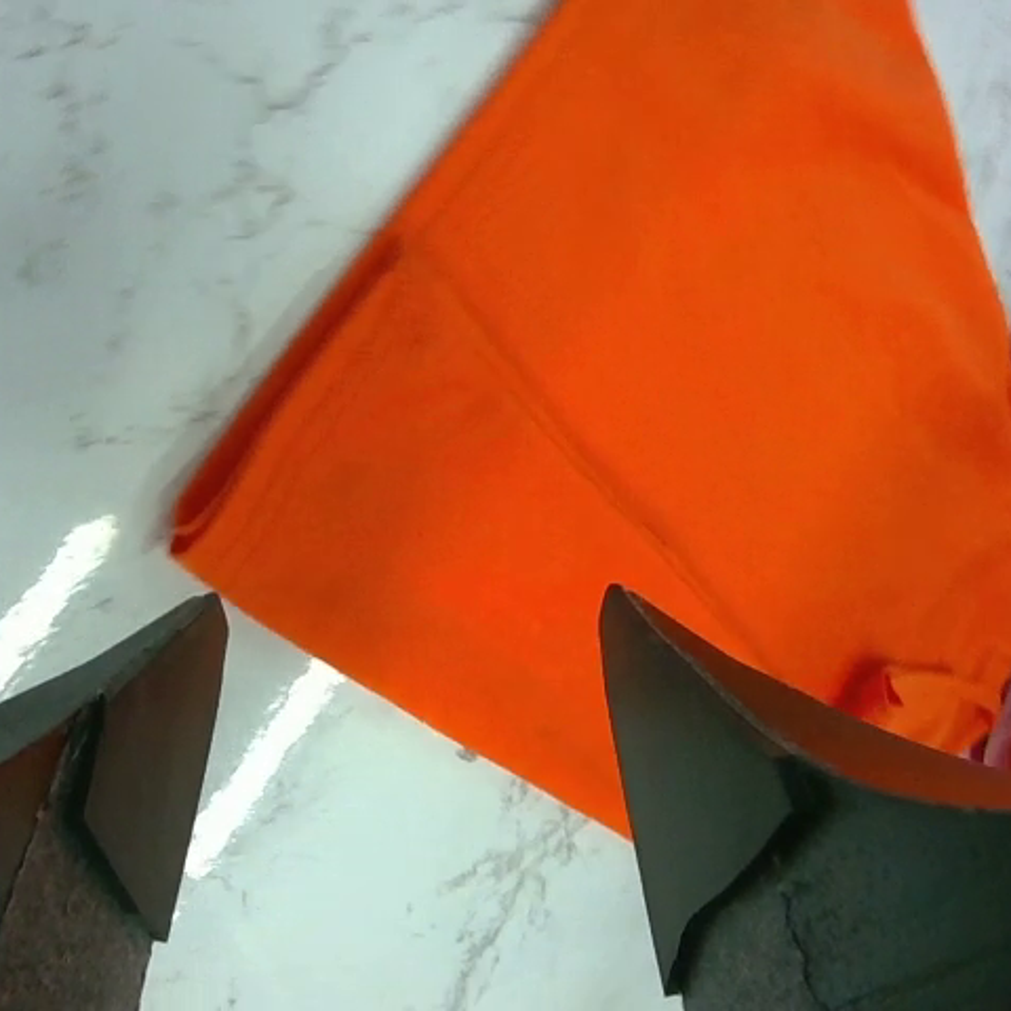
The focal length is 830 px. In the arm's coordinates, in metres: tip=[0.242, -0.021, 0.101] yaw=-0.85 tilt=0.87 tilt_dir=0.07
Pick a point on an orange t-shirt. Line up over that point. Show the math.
Orange t-shirt: at (670, 346)
Going straight down, the gripper lands at: (227, 523)
Gap right in the picture ~ 0.174 m
Gap up in the picture ~ 0.041 m
Picture right, in the arm's axes = (cos(yaw), sin(yaw)) = (cos(-0.85), sin(-0.85)) = (0.660, -0.751)
Picture up, in the arm's axes = (-sin(yaw), cos(yaw)) = (0.751, 0.660)
Move = gap right * picture right + gap up * picture up = 0.174 * (0.660, -0.751) + 0.041 * (0.751, 0.660) = (0.146, -0.104) m
Goal = tip + move = (0.242, -0.021) + (0.146, -0.104) = (0.388, -0.125) m
Length of the move = sqrt(0.146**2 + (-0.104)**2) = 0.179 m
Lined up already (within 0.02 m)? 0.179 >= 0.02, so no
